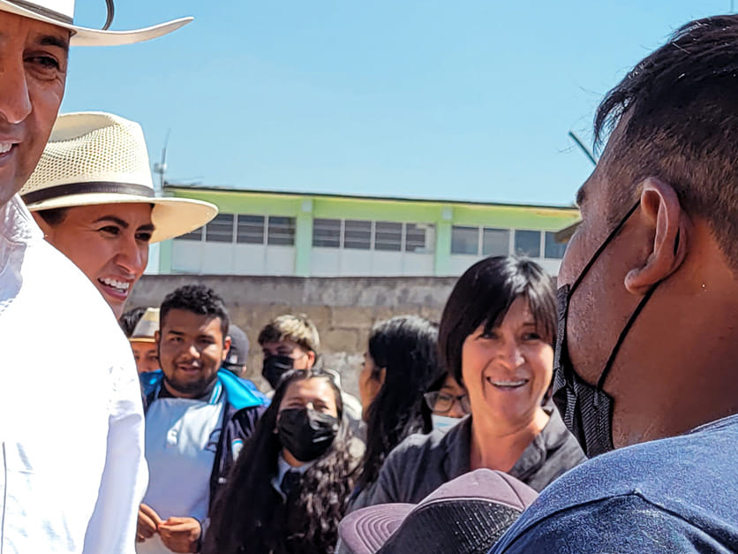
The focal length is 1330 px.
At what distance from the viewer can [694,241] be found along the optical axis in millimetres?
1217

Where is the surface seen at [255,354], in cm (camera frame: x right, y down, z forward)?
(-127, 87, 1484)

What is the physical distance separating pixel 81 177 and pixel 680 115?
9.30 ft

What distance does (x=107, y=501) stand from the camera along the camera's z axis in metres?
2.23

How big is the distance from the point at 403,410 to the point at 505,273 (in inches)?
52.3

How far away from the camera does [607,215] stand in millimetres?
1312

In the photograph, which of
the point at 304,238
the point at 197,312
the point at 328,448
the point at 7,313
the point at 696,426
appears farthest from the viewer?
the point at 304,238

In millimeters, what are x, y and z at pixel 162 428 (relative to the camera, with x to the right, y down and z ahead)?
(-810, 593, 5151)

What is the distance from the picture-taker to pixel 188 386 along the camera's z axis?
209 inches

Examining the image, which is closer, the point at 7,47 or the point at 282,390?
the point at 7,47

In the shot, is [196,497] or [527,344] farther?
[196,497]

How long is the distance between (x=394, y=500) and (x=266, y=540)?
2.81ft

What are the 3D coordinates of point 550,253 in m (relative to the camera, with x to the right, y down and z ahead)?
(5.52, -0.70, 42.10)

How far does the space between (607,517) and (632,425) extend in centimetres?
38

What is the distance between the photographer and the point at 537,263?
3793mm

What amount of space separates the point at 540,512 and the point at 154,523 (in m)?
3.91

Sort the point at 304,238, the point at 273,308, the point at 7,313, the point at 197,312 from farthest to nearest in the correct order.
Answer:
1. the point at 304,238
2. the point at 273,308
3. the point at 197,312
4. the point at 7,313

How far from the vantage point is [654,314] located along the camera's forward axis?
1.25 meters

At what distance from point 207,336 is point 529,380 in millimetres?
2078

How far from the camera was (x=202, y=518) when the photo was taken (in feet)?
16.4

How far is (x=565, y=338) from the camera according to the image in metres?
1.37

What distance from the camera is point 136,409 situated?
2.33 metres
